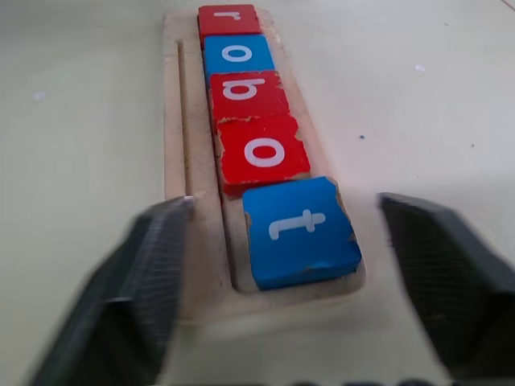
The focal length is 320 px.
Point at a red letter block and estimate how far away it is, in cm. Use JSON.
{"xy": [244, 96], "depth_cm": 12.8}
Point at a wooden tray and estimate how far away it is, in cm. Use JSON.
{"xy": [219, 287], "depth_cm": 9.3}
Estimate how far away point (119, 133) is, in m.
0.130
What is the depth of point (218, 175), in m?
0.117
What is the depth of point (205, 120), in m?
0.132
